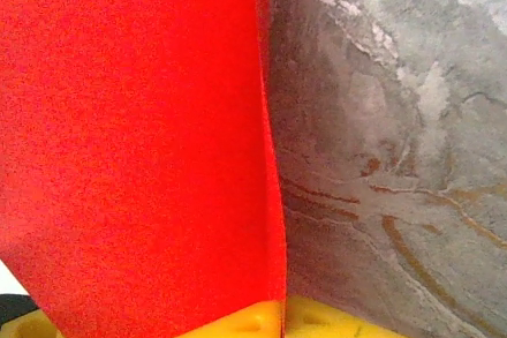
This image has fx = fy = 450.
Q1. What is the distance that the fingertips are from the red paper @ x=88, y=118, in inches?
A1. 2.2 inches

